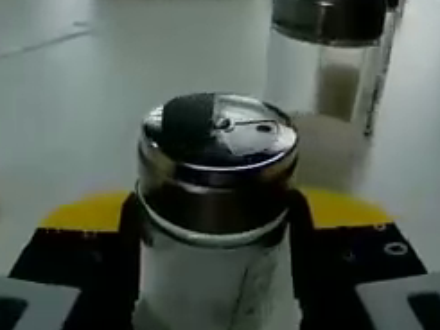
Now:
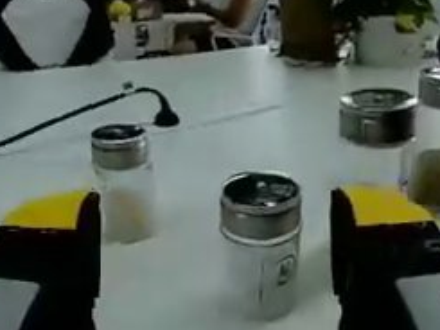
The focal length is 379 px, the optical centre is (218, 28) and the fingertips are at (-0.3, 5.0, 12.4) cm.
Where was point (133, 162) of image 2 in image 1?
out of view
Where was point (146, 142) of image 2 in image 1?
out of view
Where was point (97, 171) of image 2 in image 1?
out of view
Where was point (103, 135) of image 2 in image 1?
out of view
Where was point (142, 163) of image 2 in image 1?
out of view
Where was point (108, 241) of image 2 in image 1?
out of view
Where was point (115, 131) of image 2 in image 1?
out of view
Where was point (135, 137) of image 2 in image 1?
out of view
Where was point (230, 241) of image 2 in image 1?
[172, 237]
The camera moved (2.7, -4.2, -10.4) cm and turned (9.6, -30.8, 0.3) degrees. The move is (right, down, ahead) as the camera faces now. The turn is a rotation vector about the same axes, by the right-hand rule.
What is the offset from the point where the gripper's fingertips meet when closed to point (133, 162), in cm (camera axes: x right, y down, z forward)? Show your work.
Match in image 1: out of view, so can't triangulate
Depth ~ 25.6 cm
Right of the camera ~ -6.1 cm
Down from the camera ~ 9.6 cm
From the fingertips = (right, down, depth) - fingertips = (-6.1, 9.6, 25.6) - (-0.3, 5.0, 12.4) = (-5.8, 4.6, 13.2) cm
Is that point where the fingertips would close? no
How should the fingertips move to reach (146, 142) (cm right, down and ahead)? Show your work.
Match in image 1: out of view, so can't triangulate
Depth ~ 26.8 cm
Right of the camera ~ -5.4 cm
Down from the camera ~ 8.4 cm
From the fingertips = (right, down, depth) - fingertips = (-5.4, 8.4, 26.8) - (-0.3, 5.0, 12.4) = (-5.1, 3.4, 14.4) cm
Is that point where the fingertips would close? no
